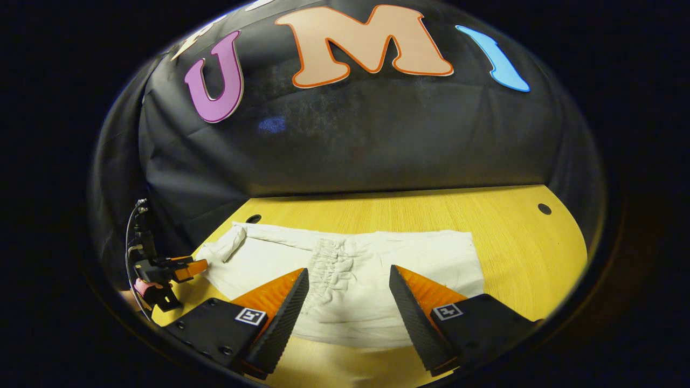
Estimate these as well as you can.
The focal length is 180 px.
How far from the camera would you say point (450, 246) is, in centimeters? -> Approximately 24.7 centimeters.
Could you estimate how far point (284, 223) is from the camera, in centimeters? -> Approximately 44.7 centimeters.
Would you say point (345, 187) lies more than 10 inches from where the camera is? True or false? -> True.
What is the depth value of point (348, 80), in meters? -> Approximately 0.284 meters.
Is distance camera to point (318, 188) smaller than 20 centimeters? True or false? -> False.
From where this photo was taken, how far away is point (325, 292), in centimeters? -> Approximately 22.2 centimeters.
